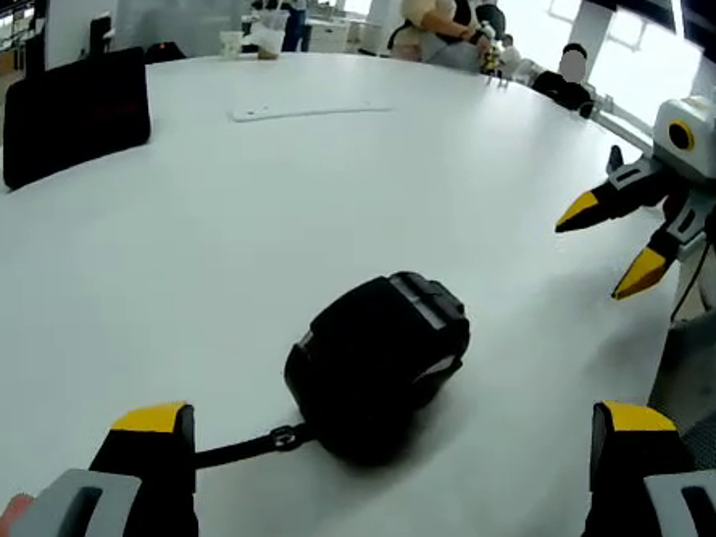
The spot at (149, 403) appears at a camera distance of 16.5 centimetres.
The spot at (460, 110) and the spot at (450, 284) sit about 64.0 centimetres from each other.
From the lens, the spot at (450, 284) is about 28.1 centimetres away.
